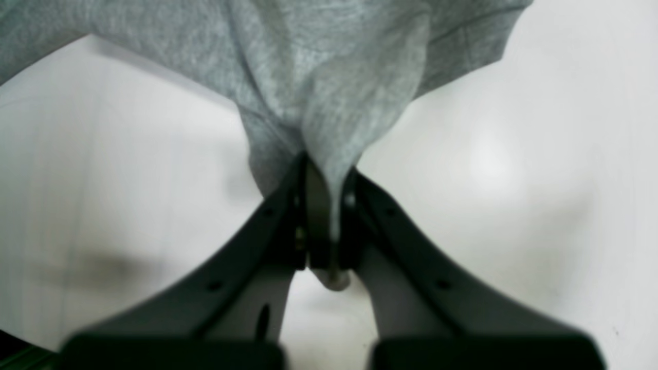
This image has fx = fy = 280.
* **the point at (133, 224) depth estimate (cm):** 17
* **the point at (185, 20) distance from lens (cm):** 13
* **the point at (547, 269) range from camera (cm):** 15
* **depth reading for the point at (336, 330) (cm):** 16
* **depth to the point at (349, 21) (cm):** 13
